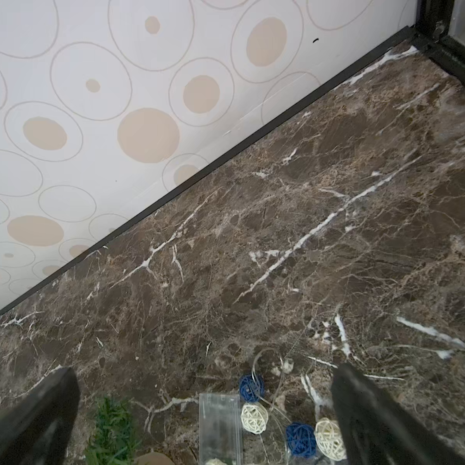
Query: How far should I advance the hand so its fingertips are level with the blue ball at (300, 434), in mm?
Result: 87 millimeters along the approach axis.
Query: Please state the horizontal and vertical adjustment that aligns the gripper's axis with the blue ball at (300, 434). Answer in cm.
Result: Move the gripper 9.5 centimeters to the right and 20.0 centimeters down.
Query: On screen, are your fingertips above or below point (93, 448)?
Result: In the photo, the fingertips are above point (93, 448).
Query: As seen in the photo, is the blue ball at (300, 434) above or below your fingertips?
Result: In the photo, the blue ball at (300, 434) is below the fingertips.
